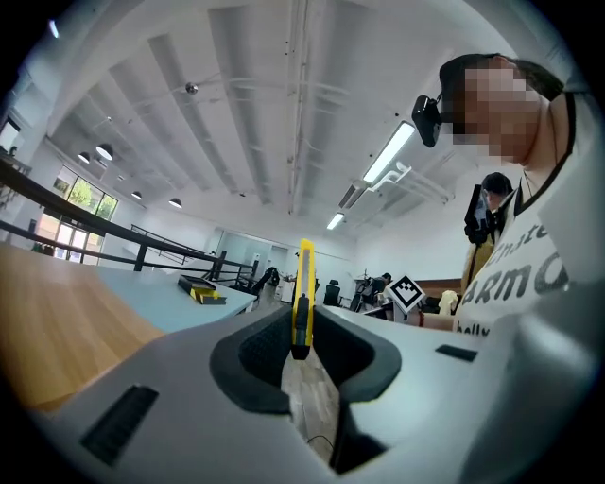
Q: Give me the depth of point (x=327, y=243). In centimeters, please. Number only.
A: 536.9
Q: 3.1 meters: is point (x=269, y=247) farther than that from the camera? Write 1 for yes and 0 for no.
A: 1
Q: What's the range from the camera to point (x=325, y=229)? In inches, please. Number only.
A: 216.1
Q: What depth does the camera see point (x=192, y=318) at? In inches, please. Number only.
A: 19.7
